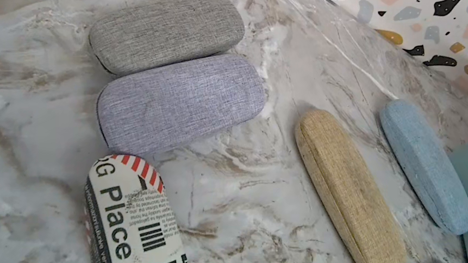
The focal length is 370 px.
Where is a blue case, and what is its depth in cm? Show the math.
Location: (426, 164)
Opposite edges: (407, 178), (448, 156)
Apparent span = √((448 − 407)² + (178 − 156)²) = 47 px
Real span ≈ 5.5 cm
Depth = focal length × real span / apparent span = 370 × 5.5 / 47 = 43.3 cm
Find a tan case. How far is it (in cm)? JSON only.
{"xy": [349, 190], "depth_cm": 34.1}
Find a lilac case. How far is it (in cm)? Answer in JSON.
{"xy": [179, 106], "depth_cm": 29.2}
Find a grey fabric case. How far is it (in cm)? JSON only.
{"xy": [165, 32], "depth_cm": 31.2}
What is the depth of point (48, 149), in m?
0.26
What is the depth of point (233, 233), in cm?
29.8
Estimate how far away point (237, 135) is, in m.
0.35
